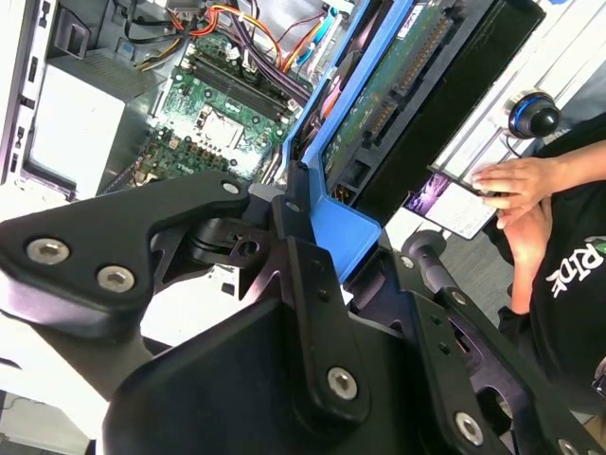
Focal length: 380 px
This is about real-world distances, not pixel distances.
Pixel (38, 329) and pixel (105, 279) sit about 0.5 in from each other.
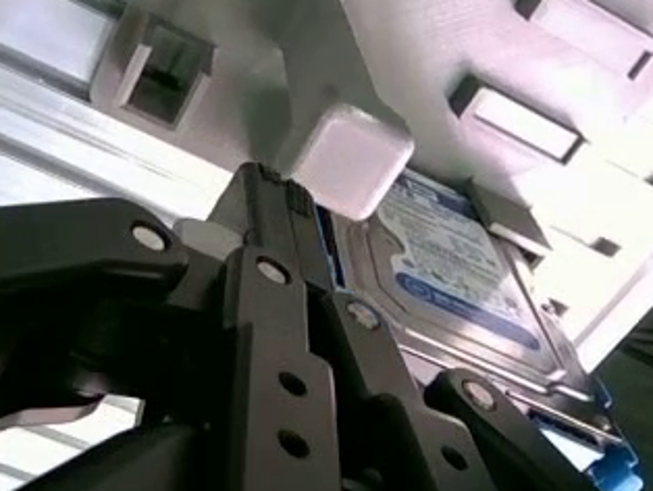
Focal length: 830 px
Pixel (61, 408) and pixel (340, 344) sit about 1.6 in from each other.
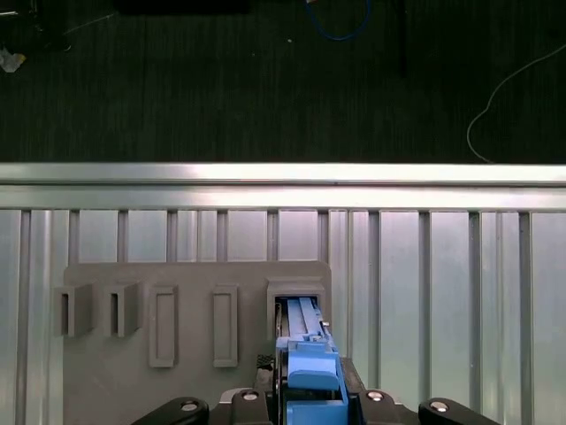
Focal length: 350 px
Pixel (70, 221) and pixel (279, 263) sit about 6.7 in from each other.
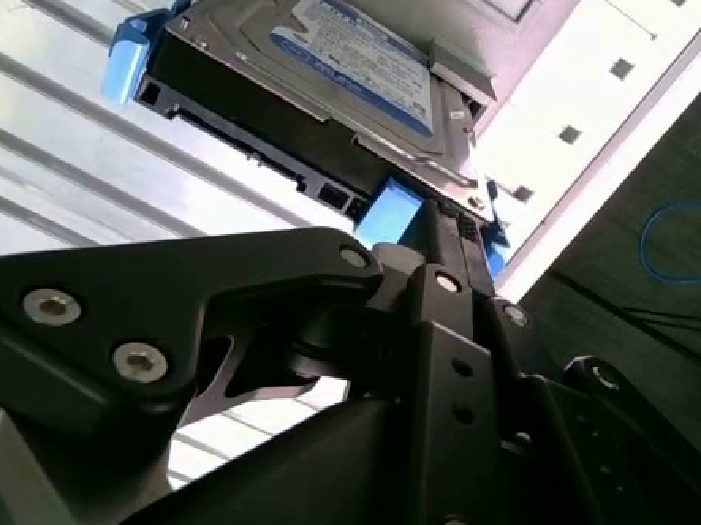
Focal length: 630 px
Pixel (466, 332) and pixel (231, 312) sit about 1.6 in from each other.
